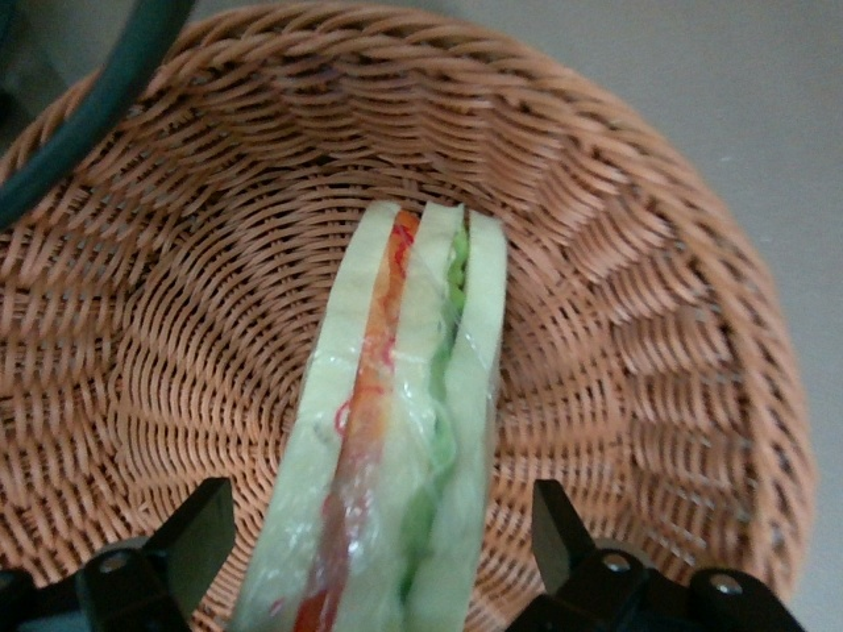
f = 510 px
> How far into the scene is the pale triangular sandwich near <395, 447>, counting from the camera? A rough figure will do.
0.12 meters.
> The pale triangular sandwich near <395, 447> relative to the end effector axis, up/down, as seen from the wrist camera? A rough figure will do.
Up 0.03 meters.
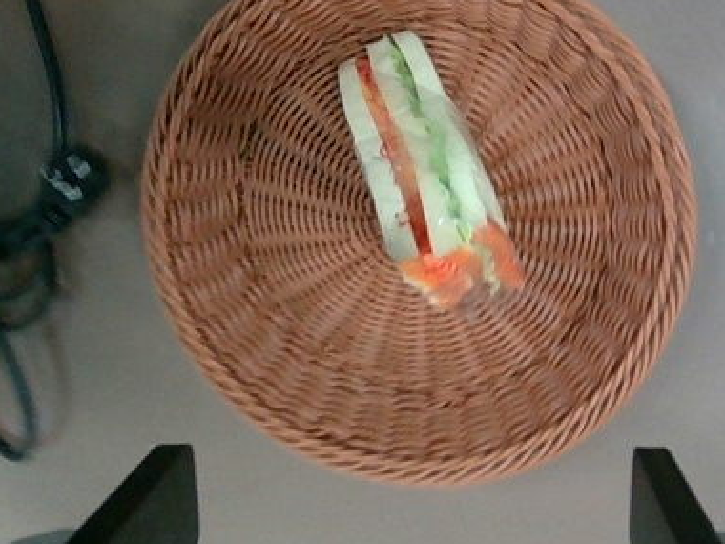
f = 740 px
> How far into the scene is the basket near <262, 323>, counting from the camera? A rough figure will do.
0.45 meters.
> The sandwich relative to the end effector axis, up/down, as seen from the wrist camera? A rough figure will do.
Up 0.04 meters.
